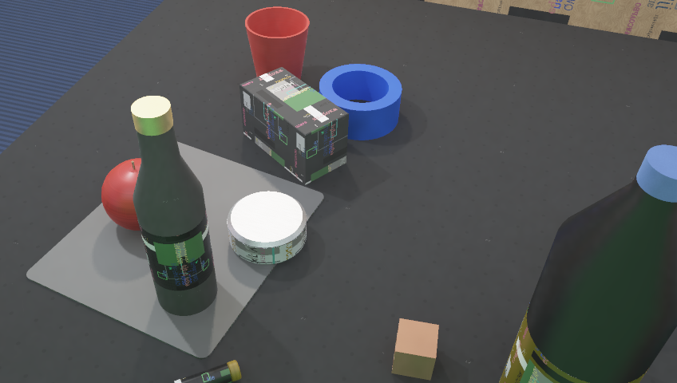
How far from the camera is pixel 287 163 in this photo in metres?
0.799

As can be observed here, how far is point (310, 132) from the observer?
0.738 metres

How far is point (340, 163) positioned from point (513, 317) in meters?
0.286

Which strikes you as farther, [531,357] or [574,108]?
[574,108]

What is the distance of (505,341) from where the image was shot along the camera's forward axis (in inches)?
24.90

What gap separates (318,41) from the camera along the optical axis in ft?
3.399

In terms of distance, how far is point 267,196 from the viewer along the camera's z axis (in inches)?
28.22

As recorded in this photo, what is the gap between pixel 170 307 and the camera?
0.633 m

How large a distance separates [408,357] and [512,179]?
0.320 m

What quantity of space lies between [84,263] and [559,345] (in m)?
0.488

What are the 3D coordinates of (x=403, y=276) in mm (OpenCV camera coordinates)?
(69, 90, 688)

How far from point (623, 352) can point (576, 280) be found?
5.8 cm

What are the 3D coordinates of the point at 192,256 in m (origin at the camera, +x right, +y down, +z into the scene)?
(-0.132, 0.059, 0.588)

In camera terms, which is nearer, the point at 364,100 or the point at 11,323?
the point at 11,323

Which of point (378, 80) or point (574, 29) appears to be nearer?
point (378, 80)

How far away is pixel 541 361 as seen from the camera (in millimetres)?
446

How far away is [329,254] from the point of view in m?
0.707
